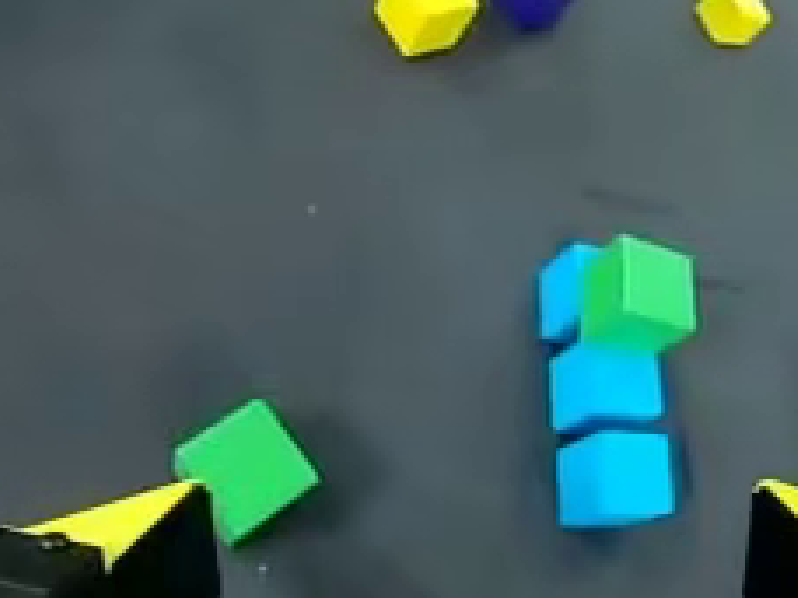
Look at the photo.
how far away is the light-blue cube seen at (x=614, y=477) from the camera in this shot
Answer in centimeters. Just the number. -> 23.8
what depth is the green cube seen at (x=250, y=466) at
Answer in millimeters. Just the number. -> 189
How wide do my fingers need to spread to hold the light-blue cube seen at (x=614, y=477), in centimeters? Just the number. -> 4.1
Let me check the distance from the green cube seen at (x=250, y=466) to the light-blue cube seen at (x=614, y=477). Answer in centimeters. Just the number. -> 11.9
